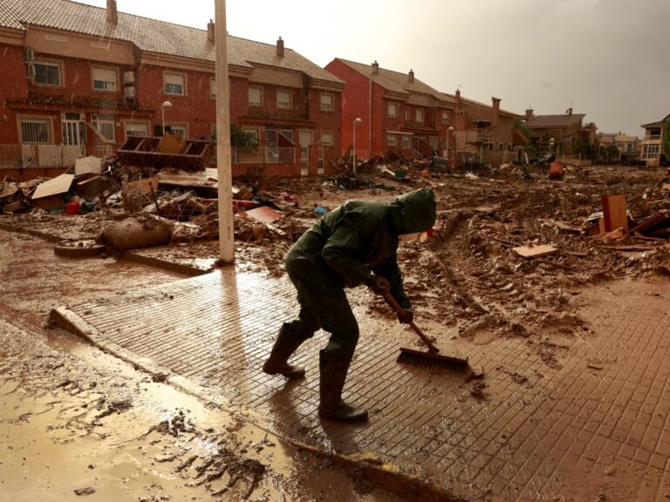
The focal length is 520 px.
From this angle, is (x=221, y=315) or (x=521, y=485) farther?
(x=221, y=315)

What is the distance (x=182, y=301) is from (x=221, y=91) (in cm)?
305

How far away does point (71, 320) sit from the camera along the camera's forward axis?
5371 millimetres

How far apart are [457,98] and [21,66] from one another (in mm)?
44517

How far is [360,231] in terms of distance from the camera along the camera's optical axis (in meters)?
3.35

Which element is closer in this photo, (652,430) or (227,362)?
(652,430)

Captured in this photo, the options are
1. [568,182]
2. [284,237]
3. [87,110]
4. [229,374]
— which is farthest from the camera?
[568,182]

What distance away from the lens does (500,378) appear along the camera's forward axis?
409cm

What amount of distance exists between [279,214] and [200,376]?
910 cm

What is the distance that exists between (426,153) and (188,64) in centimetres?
2447

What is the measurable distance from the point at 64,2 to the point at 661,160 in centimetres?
5567

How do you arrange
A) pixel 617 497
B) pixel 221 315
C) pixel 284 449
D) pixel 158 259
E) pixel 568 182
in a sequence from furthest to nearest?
pixel 568 182 > pixel 158 259 > pixel 221 315 > pixel 284 449 > pixel 617 497

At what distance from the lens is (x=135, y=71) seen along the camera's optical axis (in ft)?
87.7

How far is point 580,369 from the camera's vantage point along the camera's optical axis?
14.0 feet

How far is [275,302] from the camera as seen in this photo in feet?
20.5

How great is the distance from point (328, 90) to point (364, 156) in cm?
593

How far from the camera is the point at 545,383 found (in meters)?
3.99

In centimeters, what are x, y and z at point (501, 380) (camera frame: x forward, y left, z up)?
(406, -131, -102)

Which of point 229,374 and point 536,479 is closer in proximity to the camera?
point 536,479

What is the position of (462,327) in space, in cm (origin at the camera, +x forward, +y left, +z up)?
(525, -130, -78)

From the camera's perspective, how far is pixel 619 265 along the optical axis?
793 centimetres

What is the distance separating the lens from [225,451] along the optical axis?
3209 millimetres

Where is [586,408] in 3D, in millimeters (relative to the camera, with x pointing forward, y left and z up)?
(3600, -1753, -1097)
